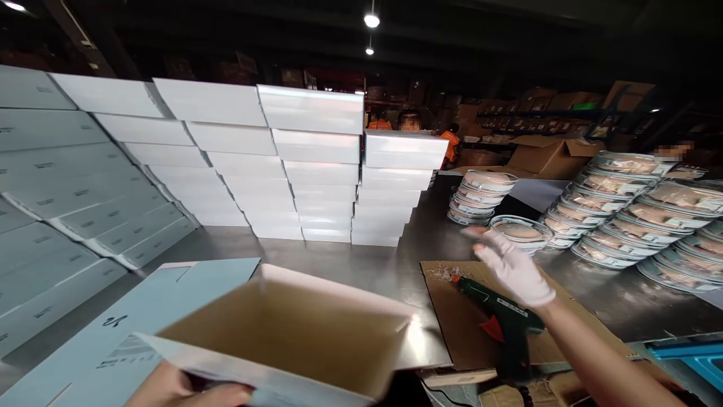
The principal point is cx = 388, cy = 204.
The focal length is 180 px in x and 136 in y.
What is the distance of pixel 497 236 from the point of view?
0.266 meters

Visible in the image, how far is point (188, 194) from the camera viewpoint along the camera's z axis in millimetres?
487

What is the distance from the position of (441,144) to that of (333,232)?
0.413 meters

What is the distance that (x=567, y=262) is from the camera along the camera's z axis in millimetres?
612

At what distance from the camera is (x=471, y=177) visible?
0.604 metres

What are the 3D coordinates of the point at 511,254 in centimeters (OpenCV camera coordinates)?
(17.0, 9.1, 24.8)

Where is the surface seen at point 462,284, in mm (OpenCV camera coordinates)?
(167, 235, 400)

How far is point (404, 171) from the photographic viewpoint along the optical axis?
1.103 ft

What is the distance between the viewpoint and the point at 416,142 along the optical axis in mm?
296

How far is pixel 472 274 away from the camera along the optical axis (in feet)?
1.485

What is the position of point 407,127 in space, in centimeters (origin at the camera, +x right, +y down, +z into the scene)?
(14.2, -74.2, 129.1)

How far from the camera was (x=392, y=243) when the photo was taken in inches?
20.90

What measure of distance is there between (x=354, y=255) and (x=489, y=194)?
0.521m

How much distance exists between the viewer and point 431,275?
43.9 cm

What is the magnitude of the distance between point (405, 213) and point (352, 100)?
302 mm
